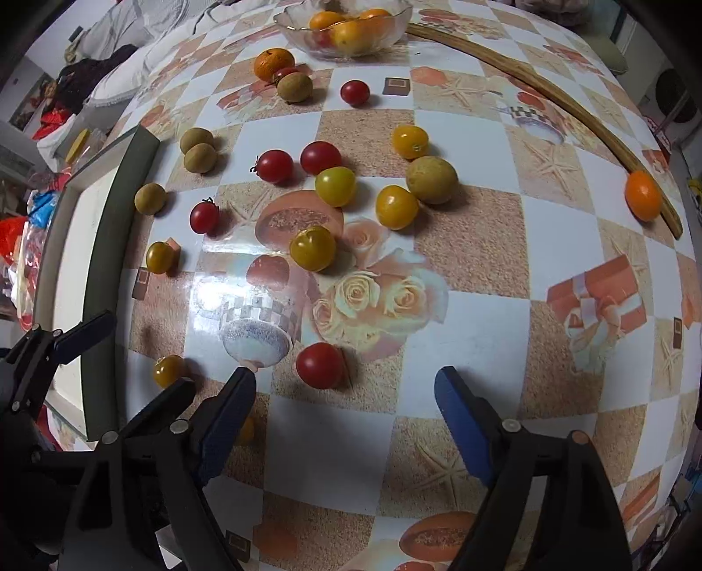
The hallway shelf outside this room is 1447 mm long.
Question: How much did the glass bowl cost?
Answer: I can't tell the bowl's price from a photo.

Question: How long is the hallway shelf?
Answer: The hallway shelf is 1447 mm long.

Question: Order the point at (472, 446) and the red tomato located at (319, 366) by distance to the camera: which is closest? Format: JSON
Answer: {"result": "point at (472, 446)"}

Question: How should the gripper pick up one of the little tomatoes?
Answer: Gently, with a light squeeze.

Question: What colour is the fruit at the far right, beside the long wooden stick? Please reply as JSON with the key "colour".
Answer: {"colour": "orange"}

